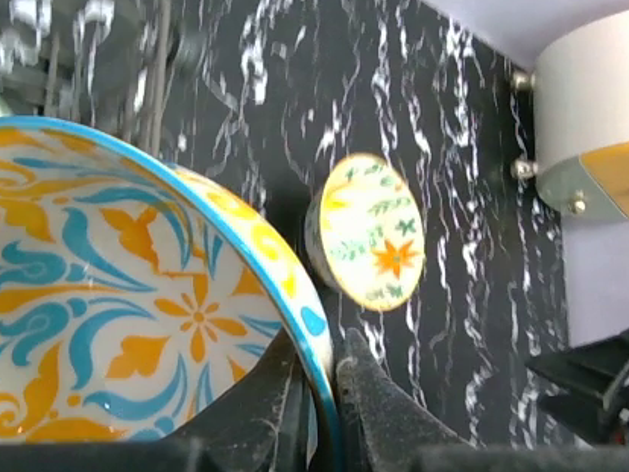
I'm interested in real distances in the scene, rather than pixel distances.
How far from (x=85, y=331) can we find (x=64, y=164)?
0.054m

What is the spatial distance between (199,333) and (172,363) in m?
0.013

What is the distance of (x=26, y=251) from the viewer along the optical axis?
16.8 cm

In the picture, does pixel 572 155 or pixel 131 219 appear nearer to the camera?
pixel 131 219

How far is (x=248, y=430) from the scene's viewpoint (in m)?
0.081

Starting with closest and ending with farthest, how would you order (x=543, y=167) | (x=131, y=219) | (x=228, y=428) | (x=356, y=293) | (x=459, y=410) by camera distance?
1. (x=228, y=428)
2. (x=131, y=219)
3. (x=356, y=293)
4. (x=459, y=410)
5. (x=543, y=167)

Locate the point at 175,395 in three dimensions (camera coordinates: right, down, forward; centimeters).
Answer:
(-4.0, 4.6, 17.2)

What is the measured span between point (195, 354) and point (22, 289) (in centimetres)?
5.3

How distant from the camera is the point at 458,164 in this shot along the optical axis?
0.668m

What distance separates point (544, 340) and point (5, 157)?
0.717 meters

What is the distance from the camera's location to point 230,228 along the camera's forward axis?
4.40 inches

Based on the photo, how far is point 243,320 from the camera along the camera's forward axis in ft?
0.531

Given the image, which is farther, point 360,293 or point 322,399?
point 360,293

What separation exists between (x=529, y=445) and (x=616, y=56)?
0.451 m

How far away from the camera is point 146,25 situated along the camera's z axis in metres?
0.426

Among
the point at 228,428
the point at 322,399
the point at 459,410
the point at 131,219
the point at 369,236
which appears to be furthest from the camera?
the point at 459,410

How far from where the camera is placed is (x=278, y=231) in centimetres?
47.6

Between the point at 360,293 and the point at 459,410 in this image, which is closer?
the point at 360,293

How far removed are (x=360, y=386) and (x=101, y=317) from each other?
0.104 metres

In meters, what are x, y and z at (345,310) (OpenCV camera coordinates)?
(0.027, 0.064, 0.511)

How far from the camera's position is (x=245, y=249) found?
111 millimetres

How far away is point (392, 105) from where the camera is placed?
605mm

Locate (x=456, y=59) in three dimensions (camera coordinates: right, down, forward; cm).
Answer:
(16.8, -20.7, 70.4)
